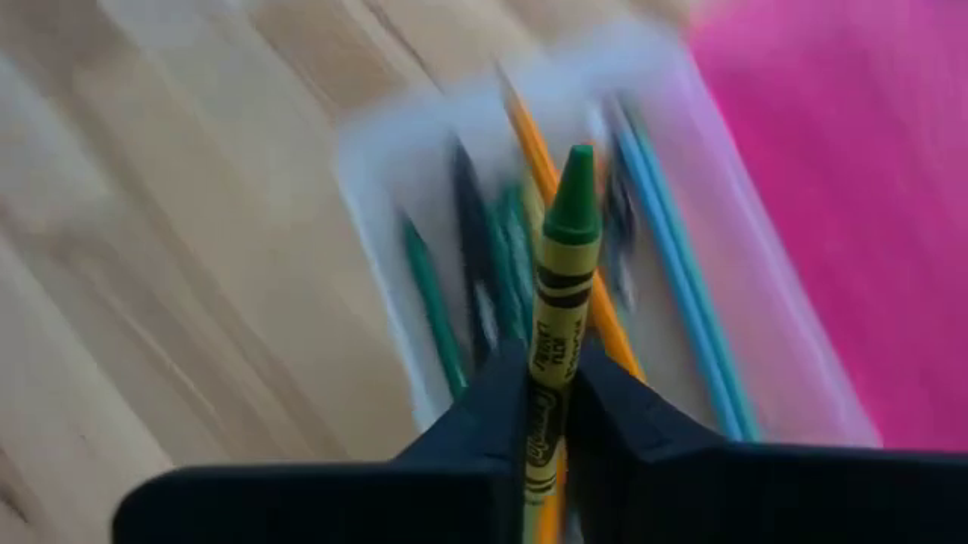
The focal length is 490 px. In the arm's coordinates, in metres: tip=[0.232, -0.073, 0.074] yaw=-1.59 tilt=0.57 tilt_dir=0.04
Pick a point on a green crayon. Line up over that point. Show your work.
Green crayon: pixel (560, 302)
Spot straight below the gripper: (541, 359)
Gap right in the picture ~ 0.001 m
Gap up in the picture ~ 0.007 m
Picture right, in the arm's axes = (cos(yaw), sin(yaw)) = (cos(-1.59), sin(-1.59)) = (-0.019, -1.000)
Picture up, in the arm's axes = (-sin(yaw), cos(yaw)) = (1.000, -0.019)
Move = gap right * picture right + gap up * picture up = 0.001 * (-0.019, -1.000) + 0.007 * (1.000, -0.019) = (0.007, -0.001) m
New position = tip + move = (0.232, -0.073) + (0.007, -0.001) = (0.239, -0.074) m
Distance to move = sqrt(0.007**2 + (-0.001)**2) = 0.007 m
Lined up before the move (within 0.02 m)? 0.007 < 0.02, so yes
